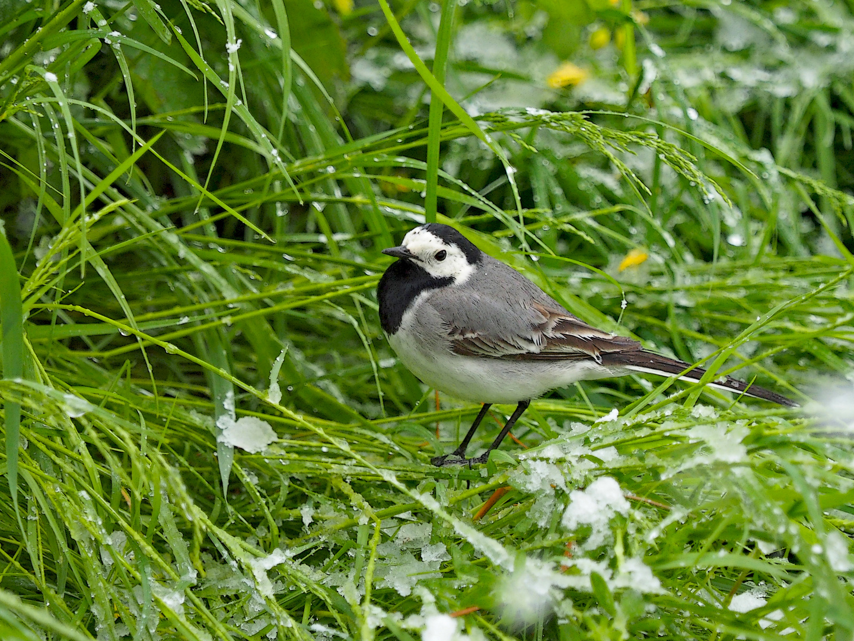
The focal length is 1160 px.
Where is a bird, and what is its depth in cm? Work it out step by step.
Location: (500, 332)
Edge pixels: (376, 291), (793, 403)
Apparent size = sqrt((793 - 376)^2 + (403 - 291)^2) = 432 px
Actual size ≈ 18.3 cm
Depth = focal length * actual size / apparent size = 1160 * 18.3 / 432 = 49.1 cm
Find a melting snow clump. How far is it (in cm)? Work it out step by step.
Location: (595, 508)
Edge pixels: (582, 546), (615, 481)
Apparent size = sqrt((615 - 582)^2 + (546 - 481)^2) = 73 px
Actual size ≈ 2.4 cm
Depth = focal length * actual size / apparent size = 1160 * 2.4 / 73 = 38.1 cm
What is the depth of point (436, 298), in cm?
49.5
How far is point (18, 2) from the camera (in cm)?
47.0
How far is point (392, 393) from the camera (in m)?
0.58
